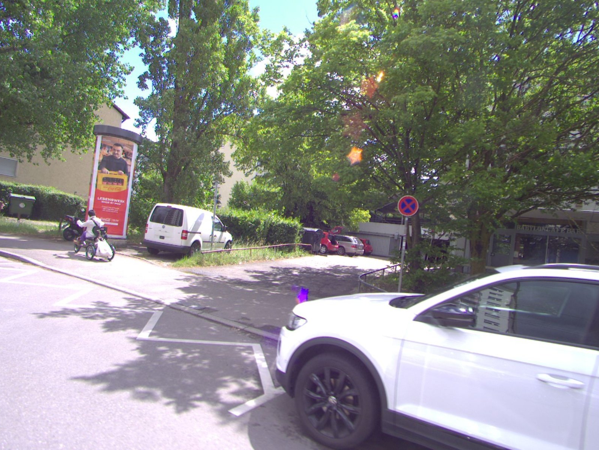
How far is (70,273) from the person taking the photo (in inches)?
329

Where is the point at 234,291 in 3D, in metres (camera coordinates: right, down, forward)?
(-1.48, 1.45, 8.47)

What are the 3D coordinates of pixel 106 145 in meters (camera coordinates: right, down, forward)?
(-6.86, -2.71, 13.49)

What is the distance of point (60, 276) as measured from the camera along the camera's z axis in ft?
26.1

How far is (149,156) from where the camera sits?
56.6 ft

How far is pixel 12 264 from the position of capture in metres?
8.66

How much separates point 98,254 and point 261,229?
8.73 m

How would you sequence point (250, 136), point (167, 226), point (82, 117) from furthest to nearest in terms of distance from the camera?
1. point (82, 117)
2. point (167, 226)
3. point (250, 136)

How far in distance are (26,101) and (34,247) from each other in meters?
9.44

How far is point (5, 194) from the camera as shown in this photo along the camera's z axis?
80.7 ft

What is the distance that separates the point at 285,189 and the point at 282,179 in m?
1.44

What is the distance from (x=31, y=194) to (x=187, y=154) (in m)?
15.6

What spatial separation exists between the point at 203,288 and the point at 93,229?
418cm

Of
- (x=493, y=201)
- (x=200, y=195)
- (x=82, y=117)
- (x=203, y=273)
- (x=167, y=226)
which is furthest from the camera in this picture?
(x=82, y=117)

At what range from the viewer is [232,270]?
39.8ft

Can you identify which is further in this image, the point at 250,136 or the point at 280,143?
the point at 280,143

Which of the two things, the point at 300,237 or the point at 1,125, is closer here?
the point at 300,237

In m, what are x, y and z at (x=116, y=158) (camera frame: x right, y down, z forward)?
(-6.54, -2.28, 13.58)

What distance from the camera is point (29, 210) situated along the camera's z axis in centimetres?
2459

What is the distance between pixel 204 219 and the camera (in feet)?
45.0

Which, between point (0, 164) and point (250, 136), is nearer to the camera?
point (250, 136)

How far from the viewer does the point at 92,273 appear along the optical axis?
8.74 metres

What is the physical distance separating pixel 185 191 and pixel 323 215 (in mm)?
13386
